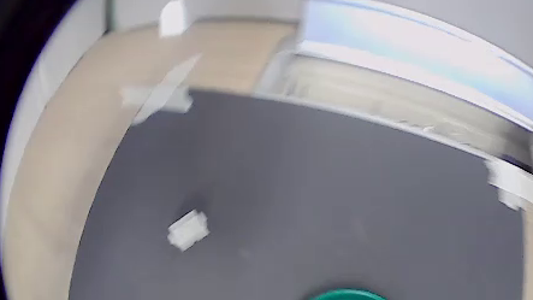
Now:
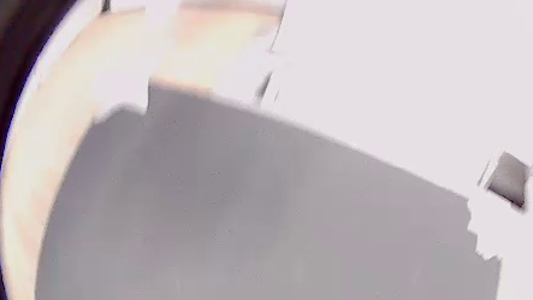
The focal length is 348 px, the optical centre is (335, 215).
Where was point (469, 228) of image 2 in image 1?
[492, 183]
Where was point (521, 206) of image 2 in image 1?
[530, 170]
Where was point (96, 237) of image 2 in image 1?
[150, 226]
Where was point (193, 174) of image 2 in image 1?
[247, 157]
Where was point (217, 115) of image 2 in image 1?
[260, 107]
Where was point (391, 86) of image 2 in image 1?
[405, 74]
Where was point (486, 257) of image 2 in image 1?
[509, 206]
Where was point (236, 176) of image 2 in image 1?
[288, 155]
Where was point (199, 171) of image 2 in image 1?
[253, 155]
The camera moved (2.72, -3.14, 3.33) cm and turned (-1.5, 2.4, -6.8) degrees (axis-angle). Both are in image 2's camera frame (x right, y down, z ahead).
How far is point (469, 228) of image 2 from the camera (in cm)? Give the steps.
Same point in image 1: (492, 183)
Lens distortion: too large to triangulate
Estimated depth ~ 25.9 cm
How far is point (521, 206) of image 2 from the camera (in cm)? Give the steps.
Same point in image 1: (530, 170)
Lens distortion: too large to triangulate
Estimated depth ~ 29.7 cm
